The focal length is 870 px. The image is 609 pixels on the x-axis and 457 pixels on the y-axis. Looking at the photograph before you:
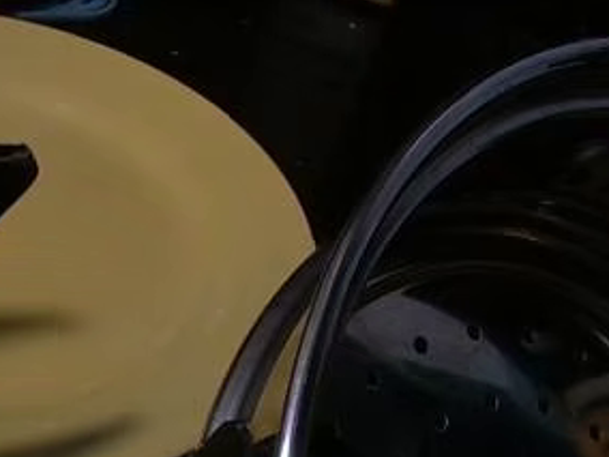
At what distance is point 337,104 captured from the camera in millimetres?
387

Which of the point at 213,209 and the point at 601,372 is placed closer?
the point at 601,372

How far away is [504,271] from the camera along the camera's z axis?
0.180m

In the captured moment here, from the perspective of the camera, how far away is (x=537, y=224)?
0.176 metres

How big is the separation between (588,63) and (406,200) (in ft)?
0.163

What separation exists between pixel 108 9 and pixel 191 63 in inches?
1.83

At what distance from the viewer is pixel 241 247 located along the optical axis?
267mm

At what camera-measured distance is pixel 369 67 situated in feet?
1.382

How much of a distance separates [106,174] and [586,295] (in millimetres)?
161

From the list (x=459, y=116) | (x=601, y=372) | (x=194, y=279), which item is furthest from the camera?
(x=194, y=279)

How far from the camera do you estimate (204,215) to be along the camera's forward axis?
27.9 centimetres

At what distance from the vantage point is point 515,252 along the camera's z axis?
0.179 metres

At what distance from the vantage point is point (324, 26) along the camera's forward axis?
439mm

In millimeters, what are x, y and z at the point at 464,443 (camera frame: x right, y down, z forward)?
(31, 43, 176)

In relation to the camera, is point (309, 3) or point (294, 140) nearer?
point (294, 140)

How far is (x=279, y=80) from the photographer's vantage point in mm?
387

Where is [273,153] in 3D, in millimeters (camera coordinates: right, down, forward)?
(-14, -29, 341)

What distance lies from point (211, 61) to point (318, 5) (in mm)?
95

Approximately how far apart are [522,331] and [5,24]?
224 millimetres

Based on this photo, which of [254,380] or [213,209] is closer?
[254,380]

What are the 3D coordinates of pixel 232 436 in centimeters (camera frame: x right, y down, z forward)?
(-0.8, 2.2, 9.3)

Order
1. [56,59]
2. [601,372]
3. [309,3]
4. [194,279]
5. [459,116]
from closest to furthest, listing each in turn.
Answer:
[459,116], [601,372], [194,279], [56,59], [309,3]

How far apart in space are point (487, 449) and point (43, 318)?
0.391ft
